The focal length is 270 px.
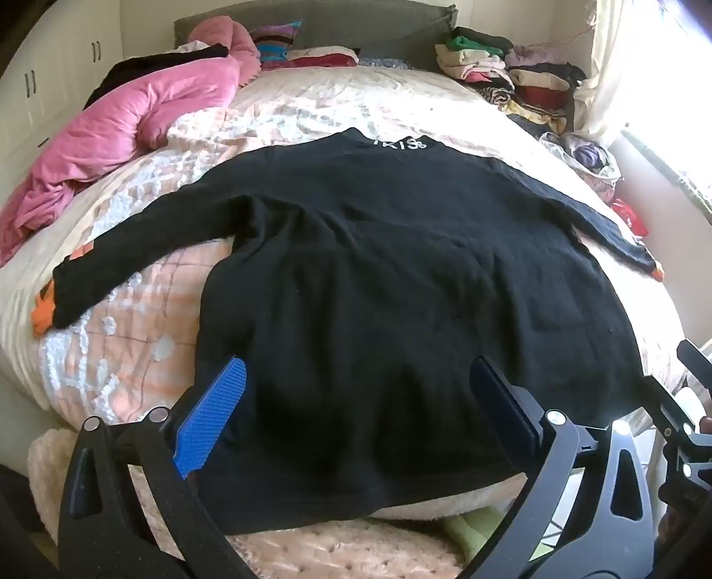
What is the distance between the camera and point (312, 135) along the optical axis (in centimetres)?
42.3

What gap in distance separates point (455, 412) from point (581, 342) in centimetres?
15.2

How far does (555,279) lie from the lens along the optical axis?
0.225 meters

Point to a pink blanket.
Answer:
(133, 120)

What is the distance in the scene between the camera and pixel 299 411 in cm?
14.7

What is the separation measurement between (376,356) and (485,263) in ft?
0.430

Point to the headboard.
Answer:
(356,26)

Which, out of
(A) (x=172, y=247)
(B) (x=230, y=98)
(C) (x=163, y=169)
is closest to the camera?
(A) (x=172, y=247)

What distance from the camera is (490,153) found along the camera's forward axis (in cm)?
44.6

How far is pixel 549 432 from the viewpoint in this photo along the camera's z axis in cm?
5.6

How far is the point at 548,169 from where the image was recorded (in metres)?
0.453

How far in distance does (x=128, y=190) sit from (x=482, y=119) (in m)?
0.901

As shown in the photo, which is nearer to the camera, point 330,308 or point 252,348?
point 252,348

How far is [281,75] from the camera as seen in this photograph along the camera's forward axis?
40.43 inches

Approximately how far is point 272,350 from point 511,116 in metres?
1.823

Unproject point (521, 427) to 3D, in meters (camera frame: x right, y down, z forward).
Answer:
(0.050, 0.043, 0.063)

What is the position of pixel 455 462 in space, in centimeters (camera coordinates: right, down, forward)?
(6.5, 11.6, 14.2)

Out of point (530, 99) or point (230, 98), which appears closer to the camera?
point (230, 98)

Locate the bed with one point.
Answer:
(311,111)

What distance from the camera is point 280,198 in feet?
0.820
